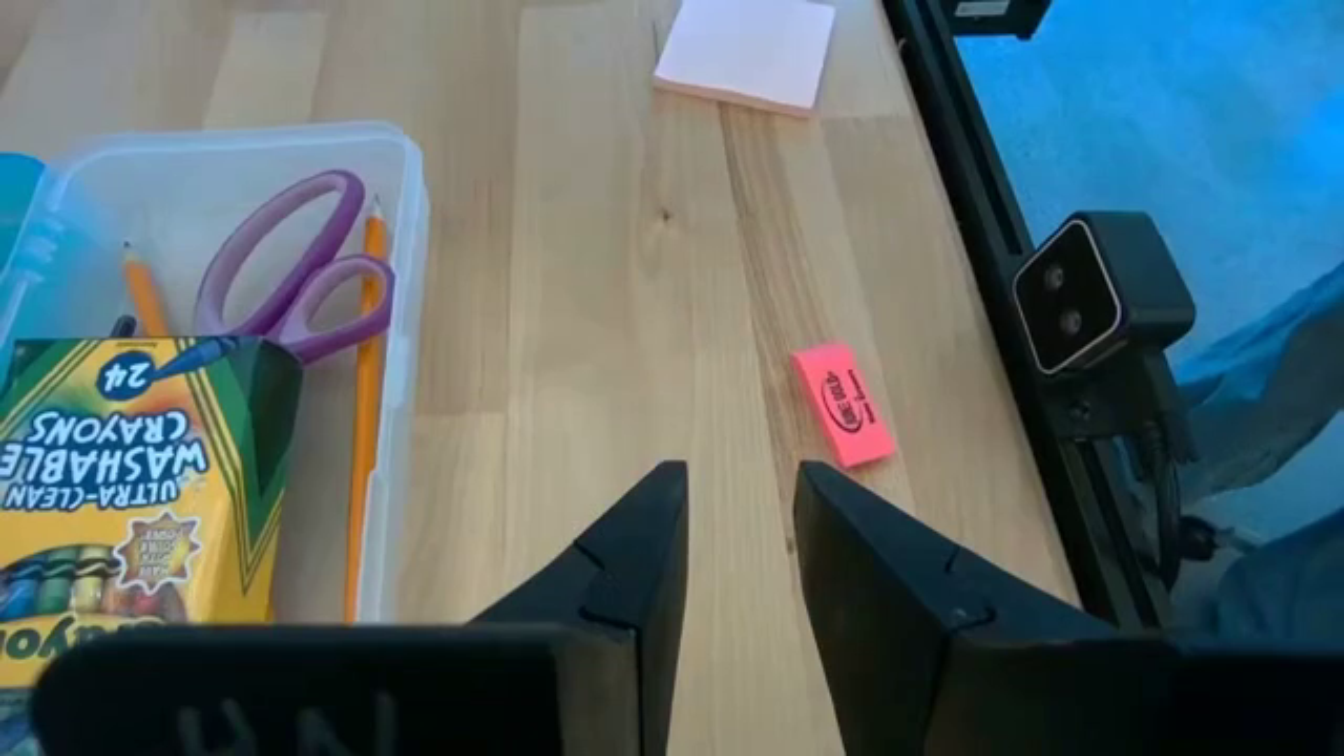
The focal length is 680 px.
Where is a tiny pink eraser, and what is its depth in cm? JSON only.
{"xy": [843, 406], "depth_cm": 24.2}
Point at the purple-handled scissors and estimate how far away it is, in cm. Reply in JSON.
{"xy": [284, 265], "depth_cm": 26.5}
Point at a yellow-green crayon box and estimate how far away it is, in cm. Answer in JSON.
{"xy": [116, 484], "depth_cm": 18.4}
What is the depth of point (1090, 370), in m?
0.229
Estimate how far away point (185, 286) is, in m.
0.262
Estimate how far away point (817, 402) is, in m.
0.244
